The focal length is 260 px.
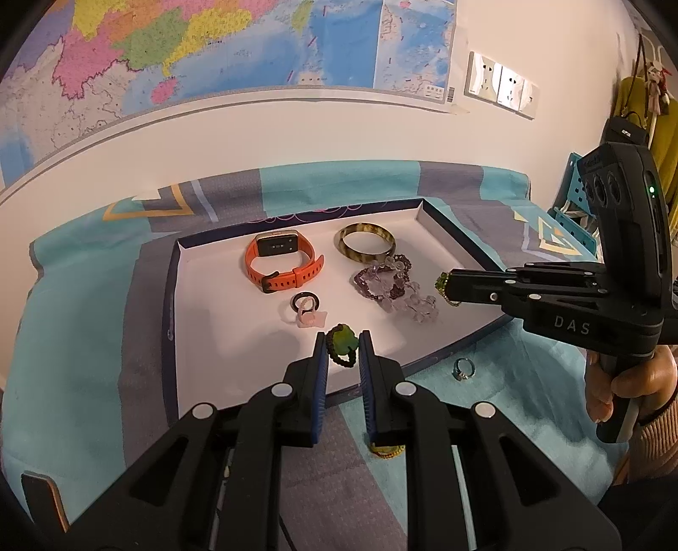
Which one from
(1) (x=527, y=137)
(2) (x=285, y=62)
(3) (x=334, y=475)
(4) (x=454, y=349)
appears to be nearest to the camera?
(3) (x=334, y=475)

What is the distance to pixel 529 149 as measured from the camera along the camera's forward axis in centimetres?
47.0

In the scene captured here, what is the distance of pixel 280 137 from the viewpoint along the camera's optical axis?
306 millimetres

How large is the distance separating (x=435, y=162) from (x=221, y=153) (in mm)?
349

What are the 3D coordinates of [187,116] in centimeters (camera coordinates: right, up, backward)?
(-18.9, 19.3, -23.7)

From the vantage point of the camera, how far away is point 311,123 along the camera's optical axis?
30.8cm

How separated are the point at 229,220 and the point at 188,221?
0.194 ft

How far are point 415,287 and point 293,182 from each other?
214mm

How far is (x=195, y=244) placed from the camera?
23.5 centimetres

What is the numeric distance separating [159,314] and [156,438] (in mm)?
112

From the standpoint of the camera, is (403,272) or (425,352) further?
(403,272)

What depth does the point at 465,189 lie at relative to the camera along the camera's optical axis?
1.485 ft

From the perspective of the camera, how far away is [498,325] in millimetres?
196

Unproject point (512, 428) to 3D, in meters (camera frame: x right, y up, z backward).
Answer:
(0.050, -0.045, -0.053)

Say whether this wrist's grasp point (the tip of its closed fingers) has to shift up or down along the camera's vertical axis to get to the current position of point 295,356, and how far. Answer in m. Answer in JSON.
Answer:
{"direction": "down", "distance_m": 0.025}

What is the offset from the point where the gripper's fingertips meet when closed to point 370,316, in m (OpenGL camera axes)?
(0.025, -0.001, -0.083)

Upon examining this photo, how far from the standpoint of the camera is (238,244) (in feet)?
0.832

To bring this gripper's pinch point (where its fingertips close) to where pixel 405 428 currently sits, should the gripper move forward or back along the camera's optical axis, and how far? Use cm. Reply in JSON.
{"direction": "back", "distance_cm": 6.5}

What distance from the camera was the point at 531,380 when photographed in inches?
6.71

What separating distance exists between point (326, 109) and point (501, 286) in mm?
303

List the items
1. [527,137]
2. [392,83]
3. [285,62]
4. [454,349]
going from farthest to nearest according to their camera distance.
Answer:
[527,137], [392,83], [285,62], [454,349]

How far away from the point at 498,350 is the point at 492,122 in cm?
44.8

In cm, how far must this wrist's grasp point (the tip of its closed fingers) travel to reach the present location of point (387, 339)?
7.9

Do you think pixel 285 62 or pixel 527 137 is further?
pixel 527 137

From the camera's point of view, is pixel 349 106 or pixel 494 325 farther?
pixel 349 106

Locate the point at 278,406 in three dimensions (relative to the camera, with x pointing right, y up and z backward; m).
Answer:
(-0.019, -0.041, -0.071)

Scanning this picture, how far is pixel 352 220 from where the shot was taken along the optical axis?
294 mm
